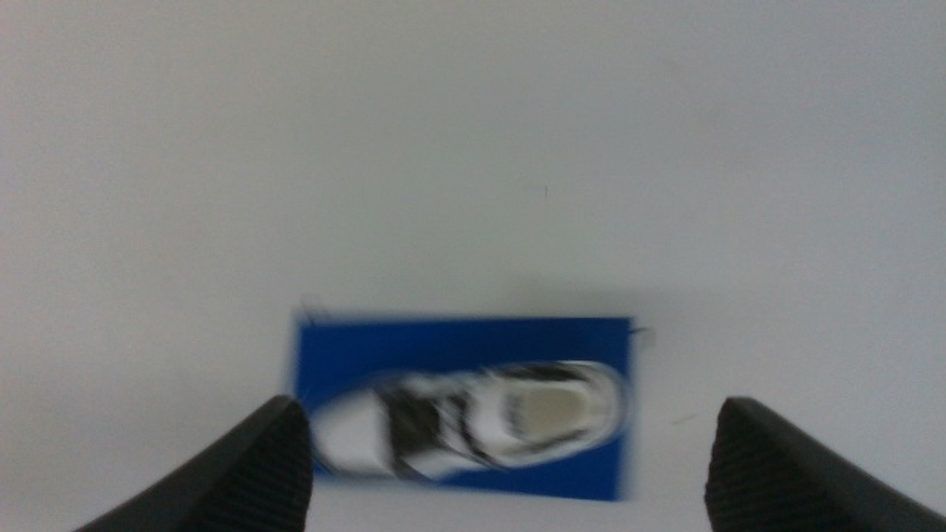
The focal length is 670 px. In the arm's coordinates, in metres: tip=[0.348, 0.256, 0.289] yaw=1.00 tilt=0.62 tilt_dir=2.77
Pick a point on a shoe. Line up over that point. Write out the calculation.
Shoe: pixel (473, 421)
Spot straight below the gripper: (546, 439)
Error right in the picture ≈ -0.033 m
Error up in the picture ≈ 0.007 m
Picture right, in the arm's axes = (cos(yaw), sin(yaw)) = (cos(1.00), sin(1.00)) = (0.540, 0.841)
Picture up, in the arm's axes = (-sin(yaw), cos(yaw)) = (-0.841, 0.540)
Move = error right × picture right + error up × picture up = -0.033 × (0.540, 0.841) + 0.007 × (-0.841, 0.540) = (-0.024, -0.024) m
Goal = tip + move = (0.348, 0.256) + (-0.024, -0.024) = (0.324, 0.232) m
Distance to move = √((-0.024)² + (-0.024)²) = 0.034 m
Lined up already (within 0.02 m)? 0.034 ≥ 0.02, so no
